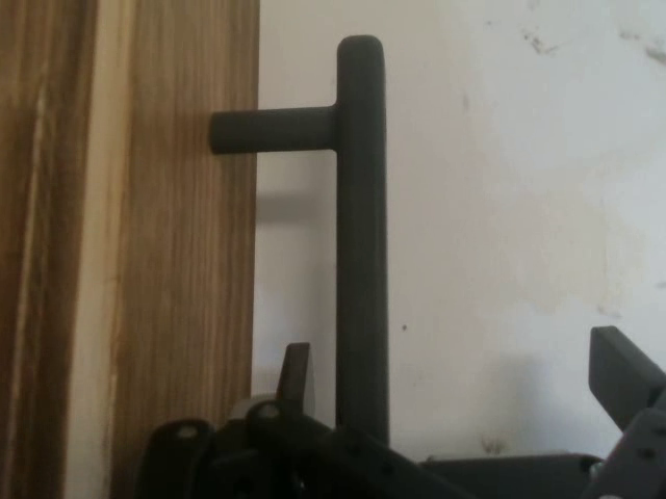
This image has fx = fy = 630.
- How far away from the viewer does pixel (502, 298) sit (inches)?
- 9.4 in
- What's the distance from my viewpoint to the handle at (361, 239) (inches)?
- 7.2 in
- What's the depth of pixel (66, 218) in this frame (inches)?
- 5.2 in
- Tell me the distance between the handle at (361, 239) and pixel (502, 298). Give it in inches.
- 3.2 in
